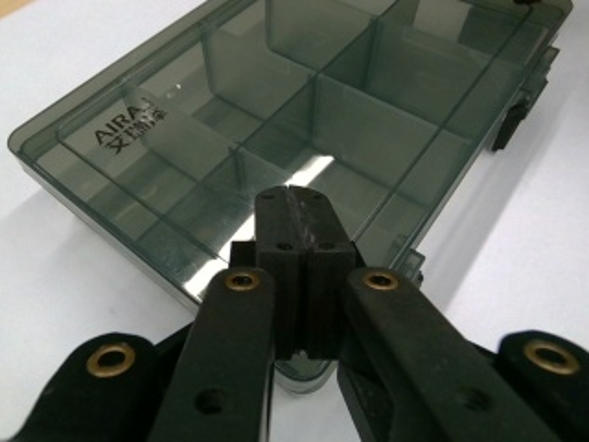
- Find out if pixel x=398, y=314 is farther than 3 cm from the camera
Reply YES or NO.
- YES.
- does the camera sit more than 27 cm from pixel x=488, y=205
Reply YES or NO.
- NO.
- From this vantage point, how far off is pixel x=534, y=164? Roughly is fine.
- 19 cm.
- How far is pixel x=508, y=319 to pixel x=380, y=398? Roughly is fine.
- 10 cm.
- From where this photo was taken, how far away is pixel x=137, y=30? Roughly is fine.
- 25 cm.
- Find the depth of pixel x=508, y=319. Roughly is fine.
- 15 cm.
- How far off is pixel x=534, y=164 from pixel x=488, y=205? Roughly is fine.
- 3 cm.
